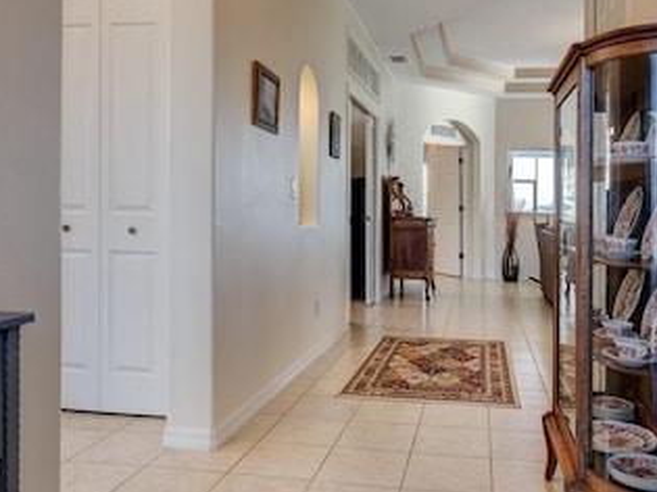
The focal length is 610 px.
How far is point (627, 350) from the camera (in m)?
1.837
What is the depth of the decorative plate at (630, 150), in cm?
185.1
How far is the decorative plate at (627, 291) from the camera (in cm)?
189.4
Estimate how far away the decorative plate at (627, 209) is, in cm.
188.9
